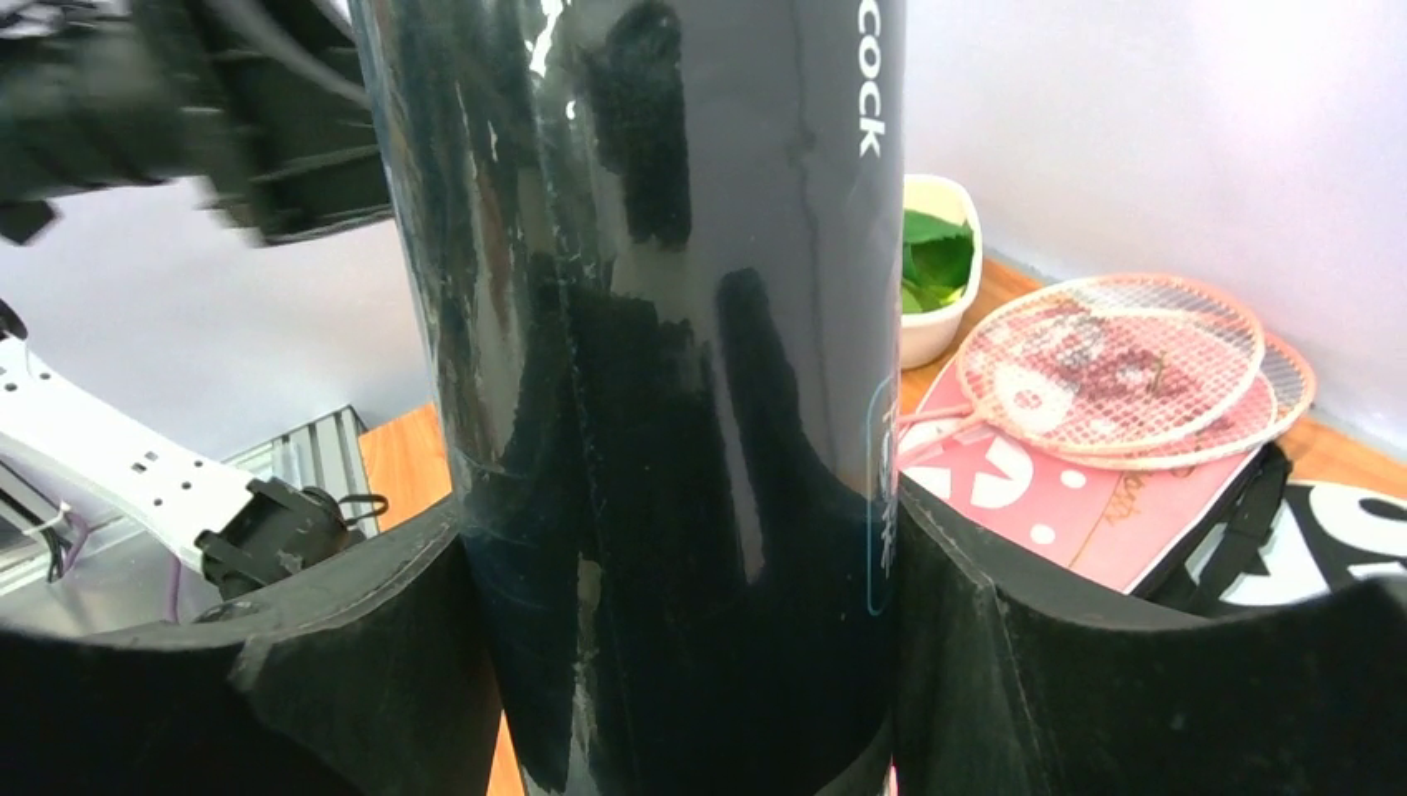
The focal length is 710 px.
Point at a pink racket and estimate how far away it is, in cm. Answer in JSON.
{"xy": [1105, 365], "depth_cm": 60.4}
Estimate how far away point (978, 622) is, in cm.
8.5
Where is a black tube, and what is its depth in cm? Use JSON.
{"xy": [642, 153], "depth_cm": 6.8}
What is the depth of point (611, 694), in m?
0.09
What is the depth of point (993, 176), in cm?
79.0
